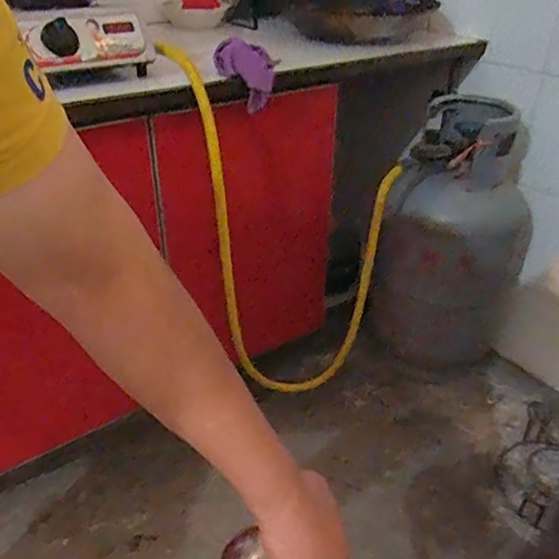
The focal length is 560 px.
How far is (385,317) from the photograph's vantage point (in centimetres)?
142.5

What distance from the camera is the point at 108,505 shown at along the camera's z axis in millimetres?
1116

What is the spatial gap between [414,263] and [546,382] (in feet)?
1.69

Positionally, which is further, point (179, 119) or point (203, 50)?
point (203, 50)

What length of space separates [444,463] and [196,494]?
0.55 meters

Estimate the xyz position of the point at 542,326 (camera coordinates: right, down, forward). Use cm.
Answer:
(69.4, 12.4, 147.3)

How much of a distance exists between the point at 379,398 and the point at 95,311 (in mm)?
1138

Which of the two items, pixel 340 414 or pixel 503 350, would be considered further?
pixel 503 350

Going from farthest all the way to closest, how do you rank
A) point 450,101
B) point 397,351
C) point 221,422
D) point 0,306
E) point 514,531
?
point 397,351 → point 450,101 → point 514,531 → point 0,306 → point 221,422

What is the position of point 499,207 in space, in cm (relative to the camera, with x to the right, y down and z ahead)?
(48.1, -15.7, 121.6)

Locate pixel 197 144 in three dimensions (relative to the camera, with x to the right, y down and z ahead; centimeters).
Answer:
(-13.4, -22.2, 91.5)

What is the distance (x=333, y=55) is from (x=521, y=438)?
999mm

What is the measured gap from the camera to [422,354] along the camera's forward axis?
1.39 meters

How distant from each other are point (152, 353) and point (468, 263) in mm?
1005

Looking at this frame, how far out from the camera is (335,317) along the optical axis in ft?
4.54

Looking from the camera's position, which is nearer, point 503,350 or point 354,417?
point 354,417

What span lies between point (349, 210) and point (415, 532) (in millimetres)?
760

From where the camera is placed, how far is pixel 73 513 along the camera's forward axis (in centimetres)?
109.3

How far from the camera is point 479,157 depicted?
1.18 m

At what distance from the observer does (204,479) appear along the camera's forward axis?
116.6 cm

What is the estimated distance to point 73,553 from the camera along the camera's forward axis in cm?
100.9

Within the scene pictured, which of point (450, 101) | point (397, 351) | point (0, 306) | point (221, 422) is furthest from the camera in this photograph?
point (397, 351)

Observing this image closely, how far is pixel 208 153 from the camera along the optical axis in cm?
91.4
